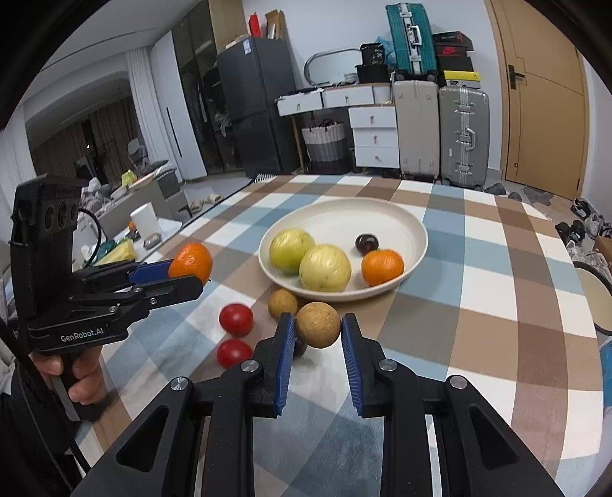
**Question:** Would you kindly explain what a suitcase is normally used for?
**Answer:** A suitcase is normally used for carrying clothes and belongings when travelling.

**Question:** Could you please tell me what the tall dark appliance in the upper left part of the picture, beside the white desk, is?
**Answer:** A refrigerator.

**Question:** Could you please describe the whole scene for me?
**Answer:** A table with a checked covering stands in a room, with various round fruits on it and in a pale dish. A black gripper reaches in from the bottom holding a small tan fruit, while a hand-held gripper on the left holds an orange one. Luggage, a white desk and a wooden door are visible in the background.

**Question:** At what distance from the camera does the plate @ (416, 229) appear (metres)? Just the number.
**Answer:** 0.259

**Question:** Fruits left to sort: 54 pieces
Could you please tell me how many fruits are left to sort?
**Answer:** There are 54 pieces of fruit left to sort.

